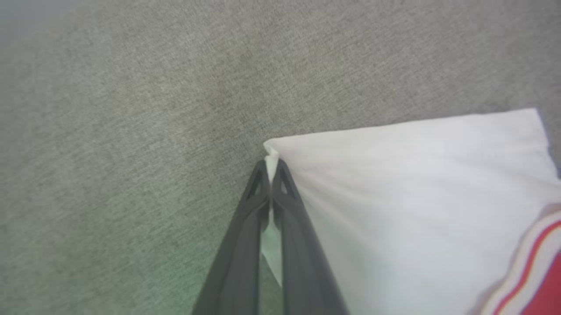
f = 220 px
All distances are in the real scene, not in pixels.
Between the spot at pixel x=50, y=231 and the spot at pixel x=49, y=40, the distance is 9 cm.
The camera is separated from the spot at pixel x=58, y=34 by 10 cm.
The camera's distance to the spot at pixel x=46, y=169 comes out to 9 cm.
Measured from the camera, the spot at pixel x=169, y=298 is 9 cm away.
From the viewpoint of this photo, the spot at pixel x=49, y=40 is 10 cm away.
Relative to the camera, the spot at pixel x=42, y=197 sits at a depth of 9 cm.
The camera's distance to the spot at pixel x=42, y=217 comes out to 9 cm.
